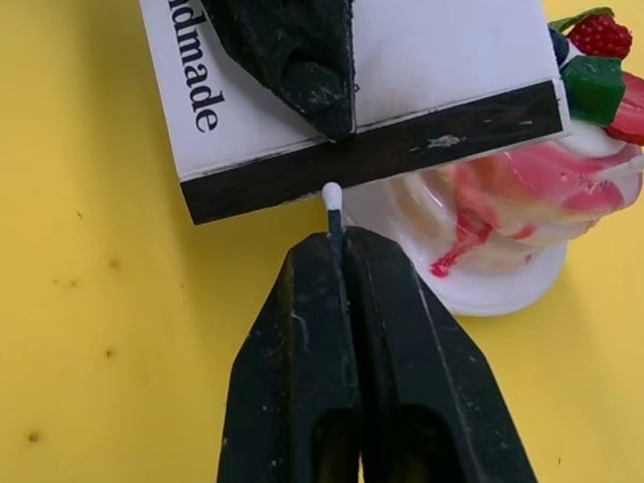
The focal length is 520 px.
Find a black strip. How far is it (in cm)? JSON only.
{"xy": [387, 153], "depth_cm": 10.9}
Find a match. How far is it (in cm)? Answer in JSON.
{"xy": [333, 209], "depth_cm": 10.8}
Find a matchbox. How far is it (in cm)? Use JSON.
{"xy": [441, 21], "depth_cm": 10.8}
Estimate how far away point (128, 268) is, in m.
0.167
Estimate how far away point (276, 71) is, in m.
0.107
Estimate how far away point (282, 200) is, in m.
0.117
